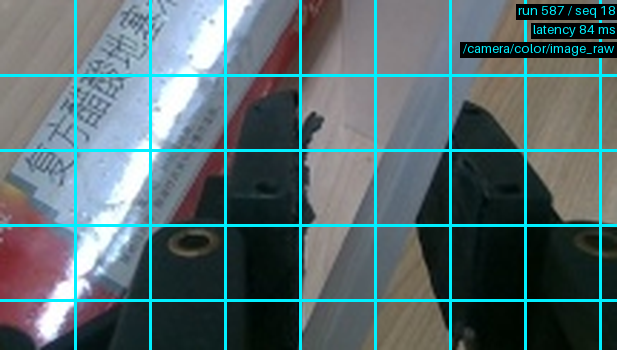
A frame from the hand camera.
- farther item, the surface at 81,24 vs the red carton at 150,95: the surface at 81,24
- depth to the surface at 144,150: 14.6 centimetres
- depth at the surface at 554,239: 7.4 centimetres
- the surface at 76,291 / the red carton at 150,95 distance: 4.7 centimetres
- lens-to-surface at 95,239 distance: 14.2 centimetres
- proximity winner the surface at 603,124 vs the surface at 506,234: the surface at 506,234
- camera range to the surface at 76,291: 14.0 centimetres
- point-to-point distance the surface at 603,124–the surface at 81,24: 15.2 centimetres
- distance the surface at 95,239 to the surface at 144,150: 2.3 centimetres
